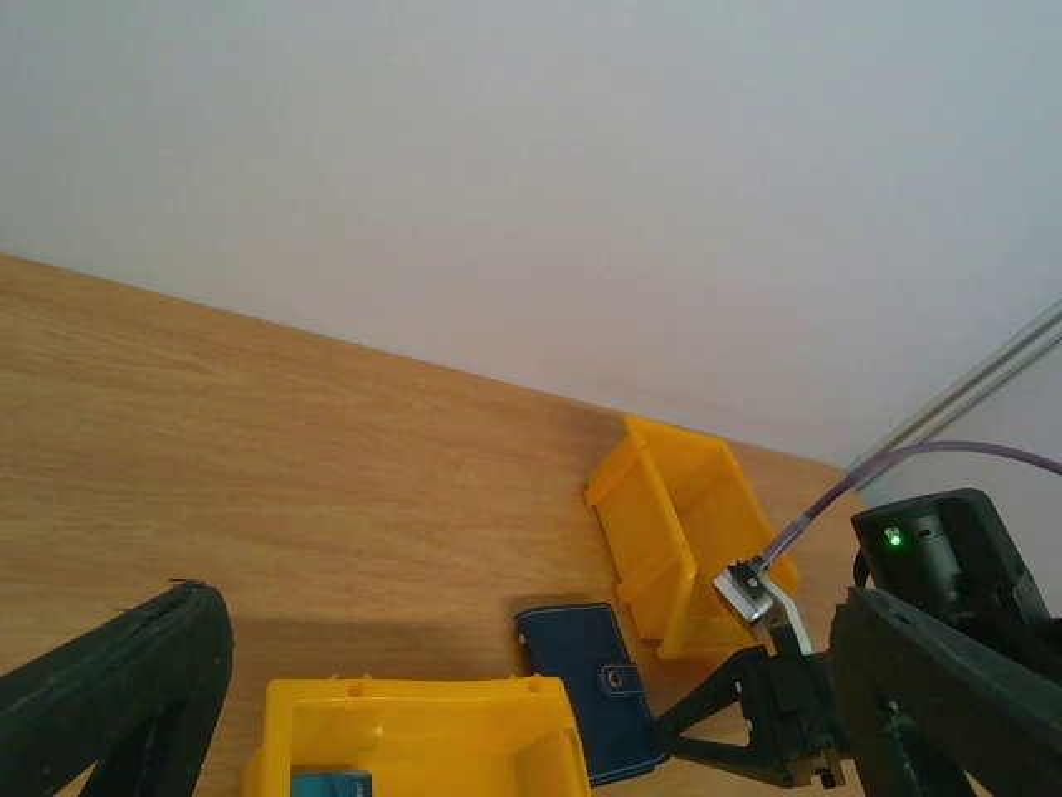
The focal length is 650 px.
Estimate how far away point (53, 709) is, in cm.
6.2
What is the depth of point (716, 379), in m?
0.68
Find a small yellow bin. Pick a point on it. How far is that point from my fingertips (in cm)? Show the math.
Where the fingertips would meet: at (530, 623), depth: about 9.5 cm
Small yellow bin: at (651, 490), depth: about 48.3 cm
Forward = object depth - fingertip depth = 48.3 - 9.5 = 38.8 cm
Right of the fingertips: about 9.2 cm
Down from the fingertips: about 3.8 cm
Straight-line distance = sqrt(forward^2 + right^2 + down^2) = sqrt(38.8^2 + 9.2^2 + 3.8^2) = 40.1 cm
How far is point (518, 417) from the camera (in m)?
0.58
